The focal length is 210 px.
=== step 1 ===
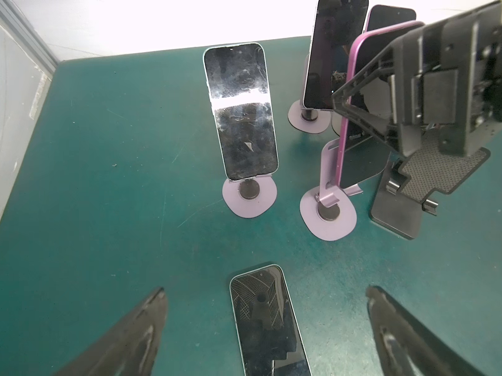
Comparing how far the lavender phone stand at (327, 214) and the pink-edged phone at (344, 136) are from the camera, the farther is the lavender phone stand.
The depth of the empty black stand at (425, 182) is 0.263 m.
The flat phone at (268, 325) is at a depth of 0.258 m.
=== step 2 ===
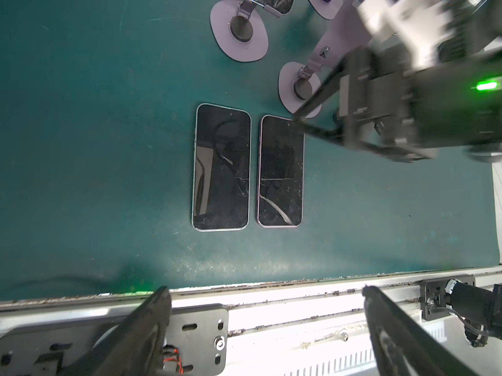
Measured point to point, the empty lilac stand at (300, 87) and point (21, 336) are 0.401 m apart.
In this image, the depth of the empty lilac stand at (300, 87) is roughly 0.318 m.
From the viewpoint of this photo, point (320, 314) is 0.321 m away.
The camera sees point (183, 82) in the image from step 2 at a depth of 0.263 m.
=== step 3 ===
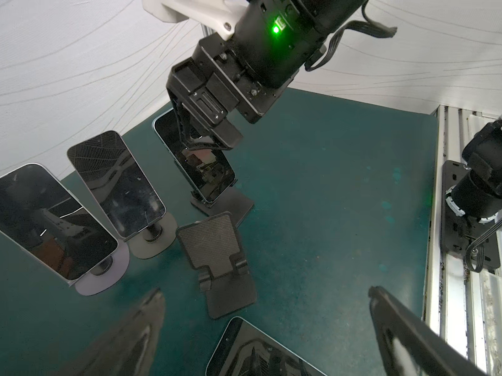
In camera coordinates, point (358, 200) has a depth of 0.381 m.
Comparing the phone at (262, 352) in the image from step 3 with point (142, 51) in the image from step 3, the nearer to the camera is the phone at (262, 352) in the image from step 3.
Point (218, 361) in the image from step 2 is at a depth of 0.251 m.
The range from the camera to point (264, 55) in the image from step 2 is 0.304 m.
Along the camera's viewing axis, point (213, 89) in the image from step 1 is 0.242 m out.
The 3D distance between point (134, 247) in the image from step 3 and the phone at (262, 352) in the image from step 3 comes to 0.263 m.
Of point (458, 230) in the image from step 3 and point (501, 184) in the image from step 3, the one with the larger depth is point (458, 230) in the image from step 3.
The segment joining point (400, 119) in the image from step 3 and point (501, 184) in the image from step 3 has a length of 0.310 m.
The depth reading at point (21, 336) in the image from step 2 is 0.200 m.
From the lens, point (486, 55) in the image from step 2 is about 0.111 m away.
